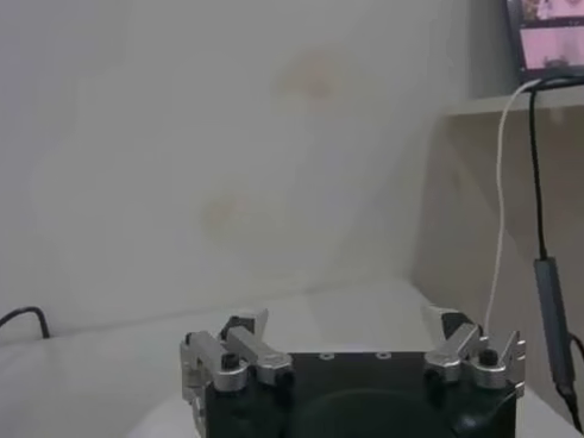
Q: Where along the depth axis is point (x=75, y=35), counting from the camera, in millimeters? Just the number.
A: 516
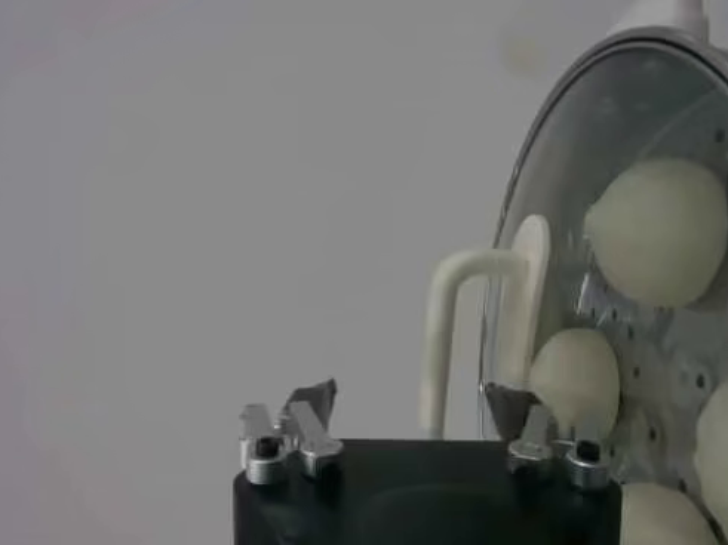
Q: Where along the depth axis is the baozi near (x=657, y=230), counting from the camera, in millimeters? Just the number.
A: 228
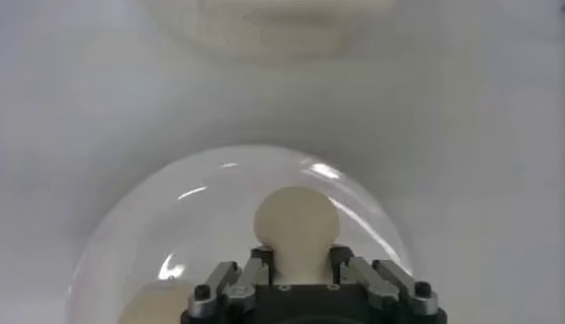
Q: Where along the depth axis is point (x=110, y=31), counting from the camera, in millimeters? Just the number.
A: 311
